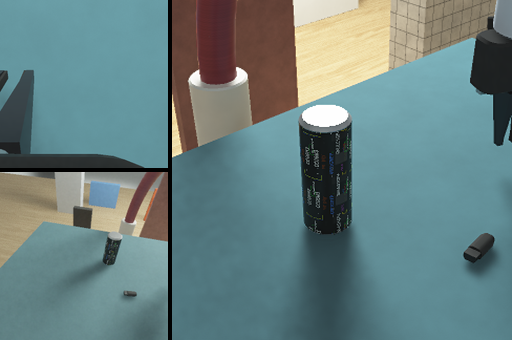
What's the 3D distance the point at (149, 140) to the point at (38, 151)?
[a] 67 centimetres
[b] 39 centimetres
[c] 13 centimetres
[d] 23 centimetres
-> [c] 13 centimetres
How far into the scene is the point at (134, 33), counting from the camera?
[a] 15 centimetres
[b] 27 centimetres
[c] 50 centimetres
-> [a] 15 centimetres
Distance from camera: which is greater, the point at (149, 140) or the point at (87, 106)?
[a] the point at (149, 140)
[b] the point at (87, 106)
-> [a] the point at (149, 140)
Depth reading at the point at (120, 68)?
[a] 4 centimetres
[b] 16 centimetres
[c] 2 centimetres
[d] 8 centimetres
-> [b] 16 centimetres
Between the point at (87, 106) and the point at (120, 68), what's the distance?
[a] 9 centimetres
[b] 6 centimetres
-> [b] 6 centimetres
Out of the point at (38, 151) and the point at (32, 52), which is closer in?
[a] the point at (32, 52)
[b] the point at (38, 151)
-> [a] the point at (32, 52)
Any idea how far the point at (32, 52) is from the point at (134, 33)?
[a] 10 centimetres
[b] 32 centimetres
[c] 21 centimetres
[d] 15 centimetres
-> [a] 10 centimetres
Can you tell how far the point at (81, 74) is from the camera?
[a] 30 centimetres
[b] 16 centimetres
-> [b] 16 centimetres
